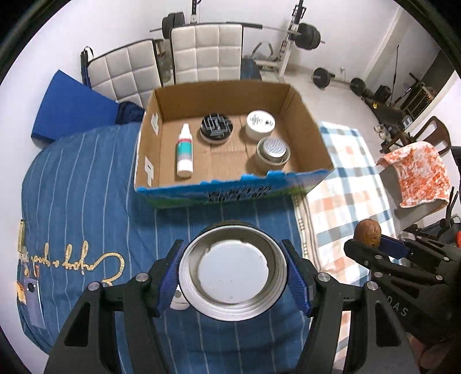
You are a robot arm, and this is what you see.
the black round puzzle how wide
Round it. Answer in a sentence.

Side to side, the width of the black round puzzle is about 0.07 meters.

checking depth order, the gold jar lid or the metal tin nearer the camera? Answer in a sentence.

When the gold jar lid and the metal tin are compared by distance to the camera, the closer is the gold jar lid.

Estimate the distance from the camera to the blue striped cloth. Round it. Answer in a sentence.

Looking through the camera, the blue striped cloth is about 0.31 meters away.

